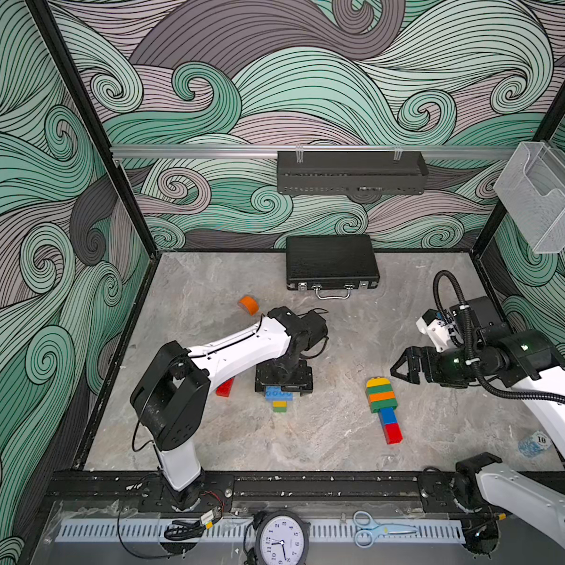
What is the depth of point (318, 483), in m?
0.768
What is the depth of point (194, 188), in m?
1.090
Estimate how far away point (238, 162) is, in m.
1.028
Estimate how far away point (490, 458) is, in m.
0.667
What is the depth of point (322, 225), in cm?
120.6
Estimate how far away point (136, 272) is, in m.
1.173
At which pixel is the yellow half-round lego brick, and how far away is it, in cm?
(375, 381), 88.8 cm
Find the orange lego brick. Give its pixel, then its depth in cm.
(374, 397), 87.3 cm
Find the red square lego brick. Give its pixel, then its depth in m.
(393, 434), 0.813 m
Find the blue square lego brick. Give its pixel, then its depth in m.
(388, 416), 0.842 m
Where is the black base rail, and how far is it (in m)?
(390, 491), 0.764 m
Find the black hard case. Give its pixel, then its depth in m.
(332, 264), 1.227 m
